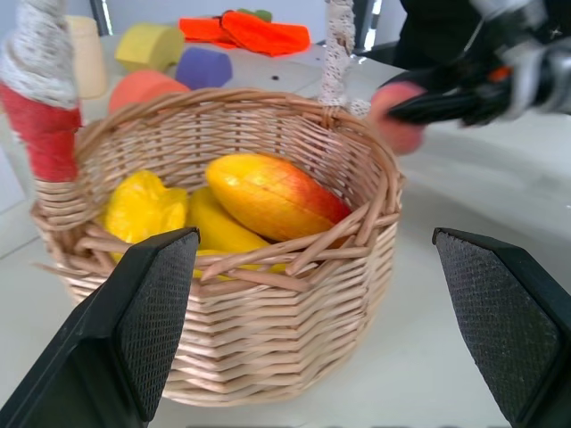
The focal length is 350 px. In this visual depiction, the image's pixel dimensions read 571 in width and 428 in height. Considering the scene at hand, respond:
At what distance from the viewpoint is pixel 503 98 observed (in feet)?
0.870

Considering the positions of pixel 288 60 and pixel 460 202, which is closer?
pixel 460 202

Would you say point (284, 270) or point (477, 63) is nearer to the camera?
point (284, 270)

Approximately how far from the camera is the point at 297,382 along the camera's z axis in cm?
17.9

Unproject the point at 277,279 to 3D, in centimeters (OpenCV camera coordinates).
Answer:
(-0.3, 2.5, 13.5)

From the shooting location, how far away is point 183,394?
0.576 ft

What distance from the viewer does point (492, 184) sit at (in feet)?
1.290

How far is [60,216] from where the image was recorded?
13.7cm

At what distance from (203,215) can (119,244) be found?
0.360 ft

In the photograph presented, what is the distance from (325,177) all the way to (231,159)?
0.080 metres

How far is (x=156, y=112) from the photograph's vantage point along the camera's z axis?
0.261m

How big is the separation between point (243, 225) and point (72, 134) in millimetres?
130

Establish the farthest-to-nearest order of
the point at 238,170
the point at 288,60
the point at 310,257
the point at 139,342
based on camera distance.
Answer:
the point at 288,60 > the point at 238,170 > the point at 310,257 > the point at 139,342

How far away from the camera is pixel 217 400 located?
0.582ft

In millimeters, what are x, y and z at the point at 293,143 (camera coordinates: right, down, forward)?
(7, -59, 288)

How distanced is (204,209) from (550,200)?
0.370 m

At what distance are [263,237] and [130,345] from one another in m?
0.181

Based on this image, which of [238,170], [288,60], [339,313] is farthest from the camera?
[288,60]

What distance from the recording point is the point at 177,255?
87 mm

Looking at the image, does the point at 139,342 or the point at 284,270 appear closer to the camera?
the point at 139,342

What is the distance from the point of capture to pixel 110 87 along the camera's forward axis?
0.487m

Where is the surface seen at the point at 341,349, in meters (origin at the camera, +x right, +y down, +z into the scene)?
(0.030, 0.073, 0.191)

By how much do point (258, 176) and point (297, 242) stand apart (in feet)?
0.315
